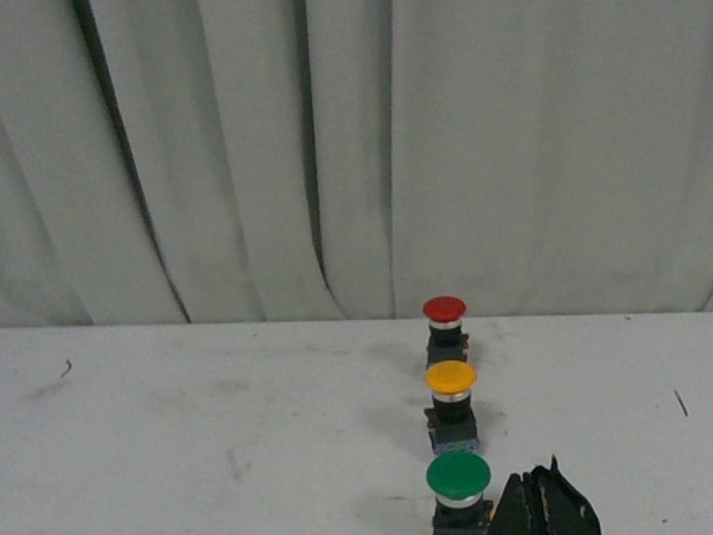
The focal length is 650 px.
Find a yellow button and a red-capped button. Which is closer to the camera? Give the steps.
Yellow button: at (448, 375), depth ≈ 47.3 cm
Red-capped button: at (442, 309), depth ≈ 56.9 cm
Depths: 47.3 < 56.9
Answer: yellow button
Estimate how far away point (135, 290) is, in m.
0.689
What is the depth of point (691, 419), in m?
0.545
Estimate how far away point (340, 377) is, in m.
0.617
